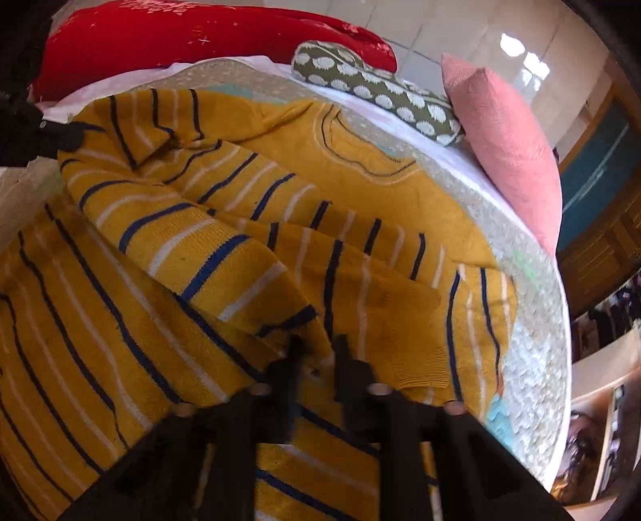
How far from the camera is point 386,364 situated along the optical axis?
0.12 m

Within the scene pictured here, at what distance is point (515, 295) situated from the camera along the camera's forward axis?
0.592 feet

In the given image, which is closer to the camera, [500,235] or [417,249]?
[417,249]

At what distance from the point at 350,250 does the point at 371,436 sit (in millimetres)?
108

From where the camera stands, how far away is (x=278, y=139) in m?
0.24

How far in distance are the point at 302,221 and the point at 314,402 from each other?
0.12 m

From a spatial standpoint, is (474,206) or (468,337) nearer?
(468,337)

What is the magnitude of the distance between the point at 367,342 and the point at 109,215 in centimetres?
16.1

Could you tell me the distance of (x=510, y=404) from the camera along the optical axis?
144mm

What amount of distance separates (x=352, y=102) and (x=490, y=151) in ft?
0.94

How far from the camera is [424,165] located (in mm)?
331

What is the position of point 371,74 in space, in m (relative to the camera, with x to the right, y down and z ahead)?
(0.111, -0.399, 0.412)

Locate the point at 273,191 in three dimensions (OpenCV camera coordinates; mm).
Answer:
(-37, -55, 187)

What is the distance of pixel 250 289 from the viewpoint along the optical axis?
0.11 meters

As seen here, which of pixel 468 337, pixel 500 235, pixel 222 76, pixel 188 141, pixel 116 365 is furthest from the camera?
pixel 222 76

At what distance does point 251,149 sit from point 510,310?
0.29 metres

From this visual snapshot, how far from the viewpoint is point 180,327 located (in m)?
0.11

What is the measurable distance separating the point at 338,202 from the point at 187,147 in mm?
150

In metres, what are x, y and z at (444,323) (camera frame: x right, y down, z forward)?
(0.088, 0.044, 0.156)

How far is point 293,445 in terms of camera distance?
0.10 metres

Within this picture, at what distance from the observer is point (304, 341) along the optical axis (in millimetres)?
112

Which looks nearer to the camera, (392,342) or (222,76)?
(392,342)

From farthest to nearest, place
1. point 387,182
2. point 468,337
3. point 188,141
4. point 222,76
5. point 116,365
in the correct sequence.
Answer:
point 222,76, point 387,182, point 188,141, point 468,337, point 116,365
